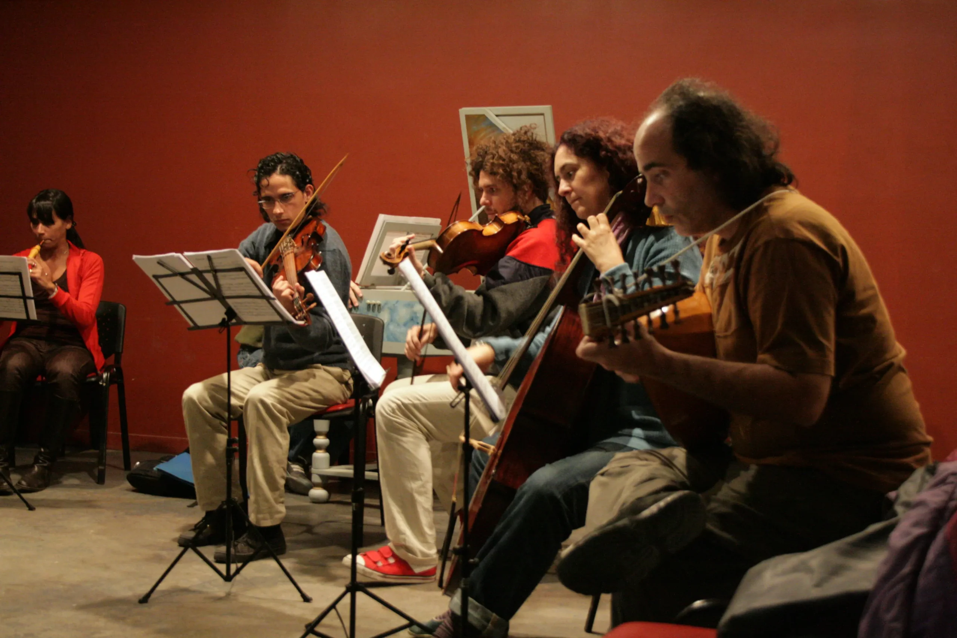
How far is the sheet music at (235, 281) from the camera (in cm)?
256.8
